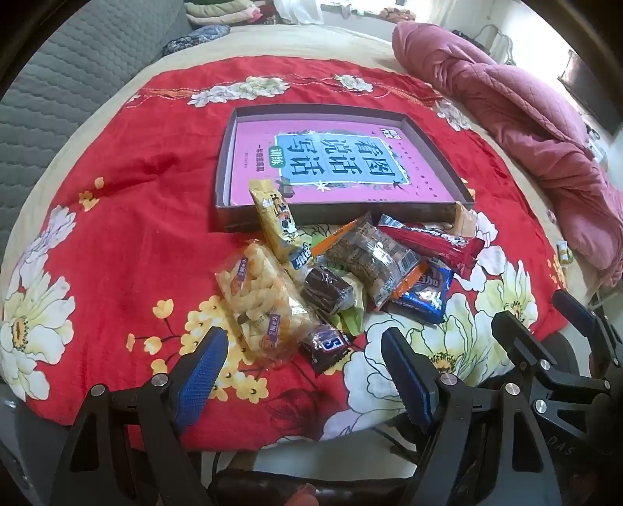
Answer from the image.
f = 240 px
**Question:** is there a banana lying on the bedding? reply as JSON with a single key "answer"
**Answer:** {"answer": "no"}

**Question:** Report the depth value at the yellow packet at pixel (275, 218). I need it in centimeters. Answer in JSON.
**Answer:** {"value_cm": 18.3}

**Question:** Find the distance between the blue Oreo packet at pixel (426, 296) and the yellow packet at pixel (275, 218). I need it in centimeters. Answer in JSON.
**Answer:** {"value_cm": 14.6}

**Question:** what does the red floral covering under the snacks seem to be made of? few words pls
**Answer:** Soft printed fabric

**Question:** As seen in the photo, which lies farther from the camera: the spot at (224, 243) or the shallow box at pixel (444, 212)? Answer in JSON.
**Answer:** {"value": "shallow box at pixel (444, 212)"}

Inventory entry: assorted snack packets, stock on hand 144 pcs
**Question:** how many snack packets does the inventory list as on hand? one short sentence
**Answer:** The inventory lists 144 pcs on hand.

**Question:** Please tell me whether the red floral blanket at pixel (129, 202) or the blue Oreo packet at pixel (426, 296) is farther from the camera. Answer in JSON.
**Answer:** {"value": "red floral blanket"}

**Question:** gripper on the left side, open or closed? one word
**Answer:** Open

